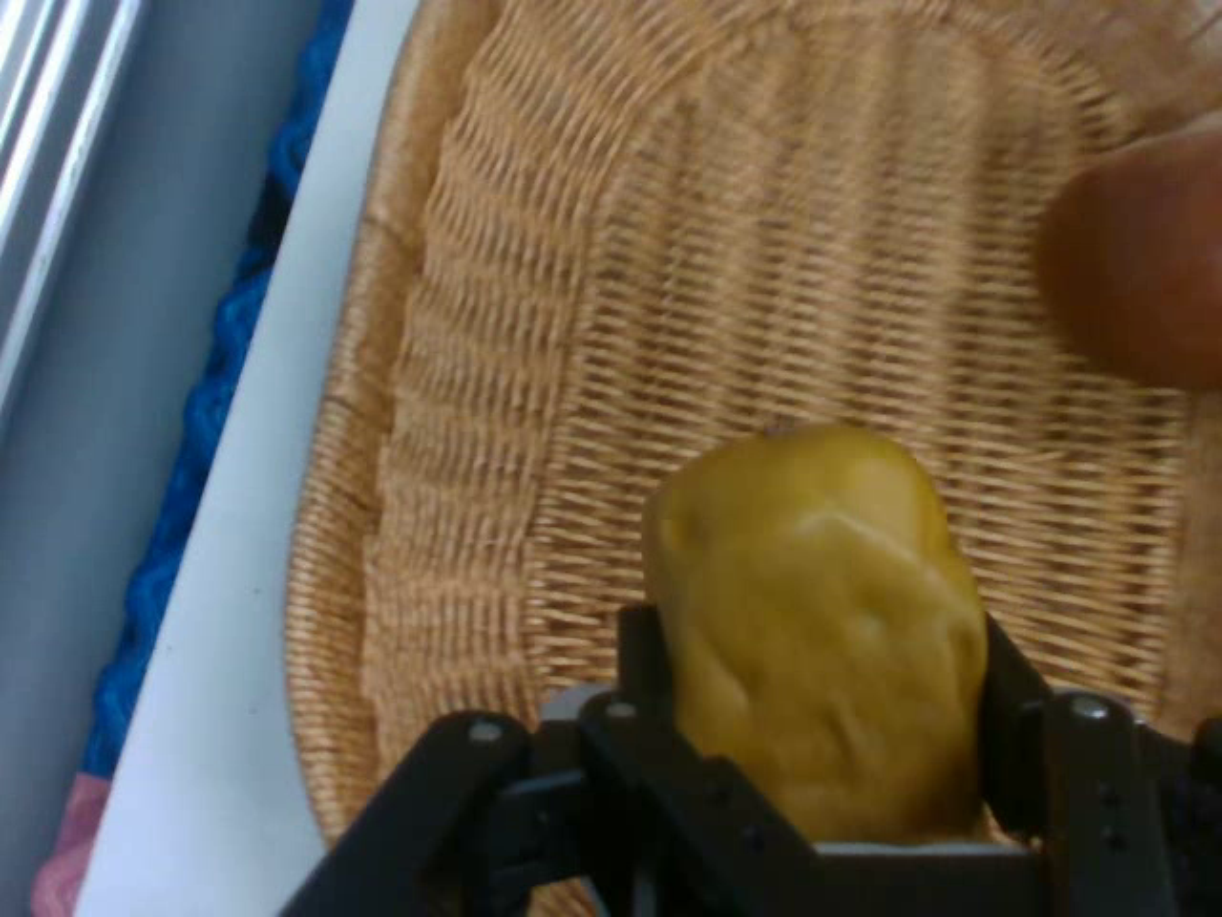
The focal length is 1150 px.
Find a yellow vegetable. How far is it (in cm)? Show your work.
Location: (808, 577)
Edges: (673, 670), (982, 614)
Span in pixels = sqrt((982 - 673)^2 + (670 - 614)^2) = 314 px
Physical span ≈ 4.2 cm
Distance = focal length * physical span / span in pixels = 1150 * 4.2 / 314 = 15.4 cm
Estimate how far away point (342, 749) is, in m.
0.30
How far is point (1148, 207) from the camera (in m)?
0.28
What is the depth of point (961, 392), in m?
0.33
